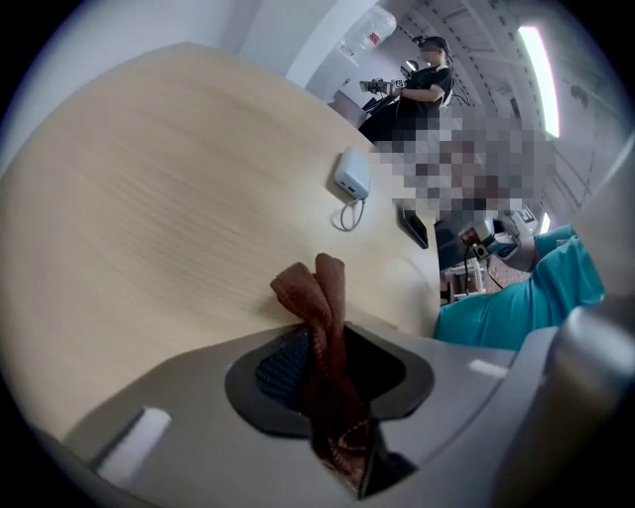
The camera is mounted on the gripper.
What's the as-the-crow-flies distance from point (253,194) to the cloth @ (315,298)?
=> 0.123 m.
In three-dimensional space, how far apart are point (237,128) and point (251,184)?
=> 0.092 m.
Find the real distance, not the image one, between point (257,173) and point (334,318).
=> 0.170 m.
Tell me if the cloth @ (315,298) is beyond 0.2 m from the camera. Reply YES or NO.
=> NO.
